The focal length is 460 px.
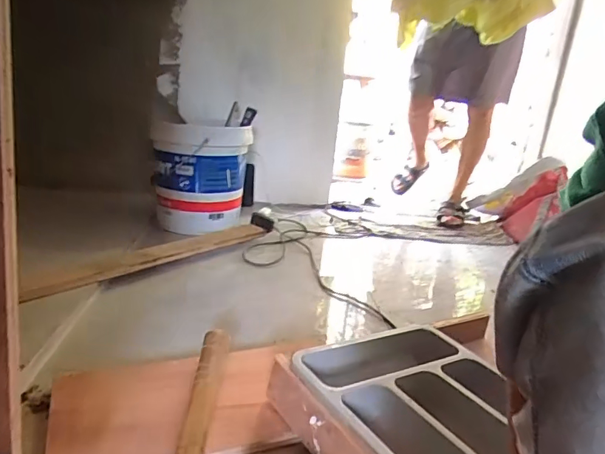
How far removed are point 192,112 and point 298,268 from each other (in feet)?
2.286

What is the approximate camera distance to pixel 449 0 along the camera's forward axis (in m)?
1.130

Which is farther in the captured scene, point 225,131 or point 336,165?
point 336,165

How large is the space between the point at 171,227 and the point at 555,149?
51.46 inches

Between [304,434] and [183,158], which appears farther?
[183,158]

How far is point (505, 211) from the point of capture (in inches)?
68.62

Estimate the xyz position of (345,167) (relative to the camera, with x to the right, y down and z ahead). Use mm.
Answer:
(232, -328, 2547)

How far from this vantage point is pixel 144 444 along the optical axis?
0.547m

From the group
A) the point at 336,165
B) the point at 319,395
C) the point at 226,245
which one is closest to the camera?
the point at 319,395

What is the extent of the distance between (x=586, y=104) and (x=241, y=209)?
1215mm

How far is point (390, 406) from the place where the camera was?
0.574 metres

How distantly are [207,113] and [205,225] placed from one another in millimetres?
407

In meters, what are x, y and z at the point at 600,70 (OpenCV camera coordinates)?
(0.982, -0.519, 1.594)

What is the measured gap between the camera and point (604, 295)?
0.132m

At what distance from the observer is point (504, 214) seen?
175.3 cm

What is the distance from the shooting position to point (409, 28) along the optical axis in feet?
4.343

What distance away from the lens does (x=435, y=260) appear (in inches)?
53.38

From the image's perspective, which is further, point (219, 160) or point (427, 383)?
point (219, 160)

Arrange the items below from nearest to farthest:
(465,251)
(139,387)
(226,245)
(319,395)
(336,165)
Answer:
(319,395) < (139,387) < (226,245) < (465,251) < (336,165)

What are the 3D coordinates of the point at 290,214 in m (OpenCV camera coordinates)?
(-0.047, -0.042, 1.596)

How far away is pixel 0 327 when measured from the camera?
1.213 feet

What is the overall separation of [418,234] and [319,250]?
35.4cm

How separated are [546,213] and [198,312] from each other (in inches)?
47.36
